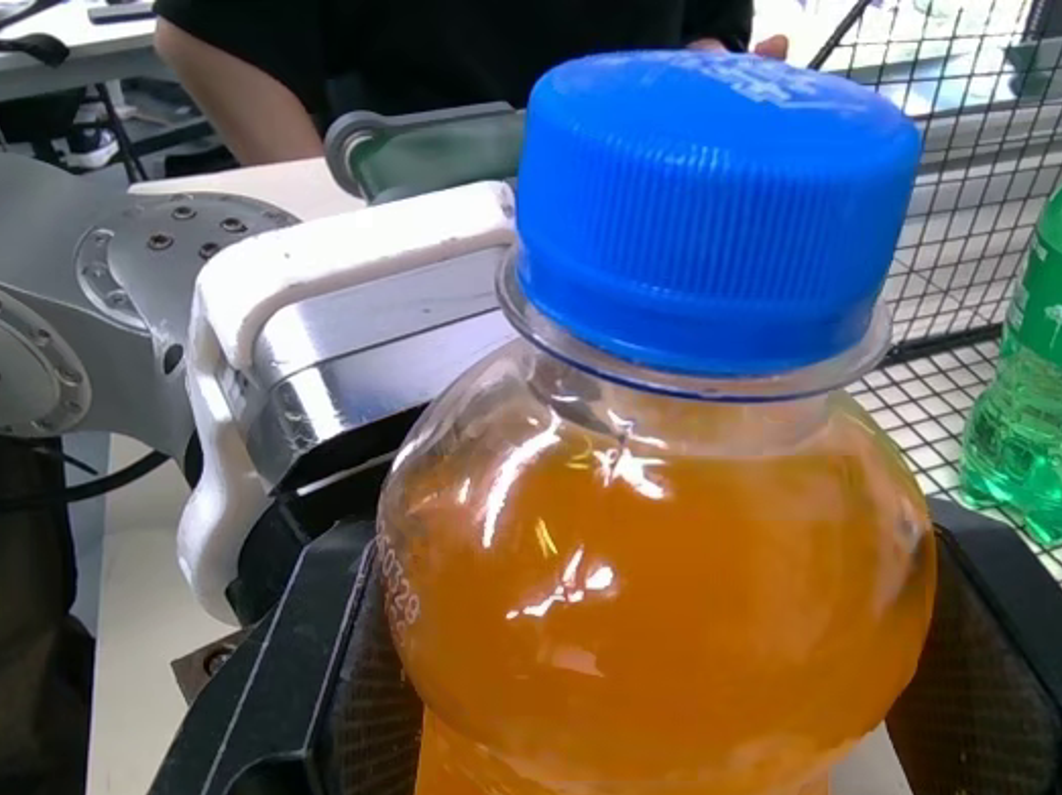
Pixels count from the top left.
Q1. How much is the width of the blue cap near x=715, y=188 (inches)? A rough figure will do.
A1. It's about 1 inch across.

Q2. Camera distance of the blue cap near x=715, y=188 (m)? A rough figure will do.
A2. That's 0.05 metres.

